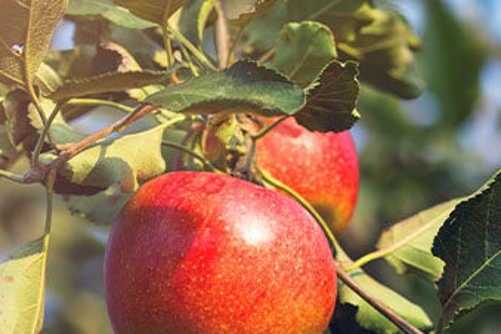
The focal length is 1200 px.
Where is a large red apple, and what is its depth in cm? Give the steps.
Location: (314, 169)
Edges: (272, 130), (355, 204)
Apparent size = sqrt((355 - 272)^2 + (204 - 130)^2) = 111 px
Physical size: about 4.1 cm
Depth = focal length * physical size / apparent size = 1200 * 4.1 / 111 = 44.3 cm
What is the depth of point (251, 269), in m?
0.37
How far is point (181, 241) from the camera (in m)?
0.37
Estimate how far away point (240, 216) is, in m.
0.37
